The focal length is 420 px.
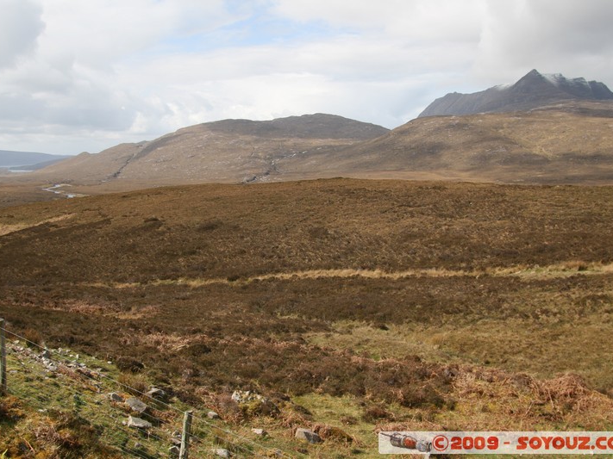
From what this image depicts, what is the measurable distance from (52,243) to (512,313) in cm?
4789

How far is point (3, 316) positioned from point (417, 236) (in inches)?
1344

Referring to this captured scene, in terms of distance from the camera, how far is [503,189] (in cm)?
5475

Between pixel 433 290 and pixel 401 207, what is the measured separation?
23.7m

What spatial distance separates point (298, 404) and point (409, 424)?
3497mm

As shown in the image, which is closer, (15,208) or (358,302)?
(358,302)

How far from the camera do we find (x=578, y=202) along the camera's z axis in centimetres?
4596

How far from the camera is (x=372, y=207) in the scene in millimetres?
51623

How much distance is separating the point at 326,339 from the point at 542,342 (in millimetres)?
9955

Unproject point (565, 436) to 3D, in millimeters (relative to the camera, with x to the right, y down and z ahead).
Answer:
(6652, 5326, 10990)

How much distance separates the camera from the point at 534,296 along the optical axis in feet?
81.5

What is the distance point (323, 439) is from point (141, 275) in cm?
3251

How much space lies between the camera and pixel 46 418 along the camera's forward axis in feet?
25.7

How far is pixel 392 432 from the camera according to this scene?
10799 millimetres

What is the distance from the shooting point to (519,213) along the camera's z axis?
44556 millimetres

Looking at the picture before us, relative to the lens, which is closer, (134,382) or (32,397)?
(32,397)

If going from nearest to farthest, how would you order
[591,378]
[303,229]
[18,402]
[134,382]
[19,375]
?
1. [18,402]
2. [19,375]
3. [134,382]
4. [591,378]
5. [303,229]

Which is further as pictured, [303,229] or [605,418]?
[303,229]

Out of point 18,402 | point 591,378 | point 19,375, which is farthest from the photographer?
point 591,378

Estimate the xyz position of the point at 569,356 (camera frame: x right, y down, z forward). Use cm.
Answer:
(1077, 523, 1750)

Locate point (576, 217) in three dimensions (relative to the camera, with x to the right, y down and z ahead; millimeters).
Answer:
(26040, -1159, 41262)

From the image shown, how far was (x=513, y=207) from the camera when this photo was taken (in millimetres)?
47164

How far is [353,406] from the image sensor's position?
43.3 ft
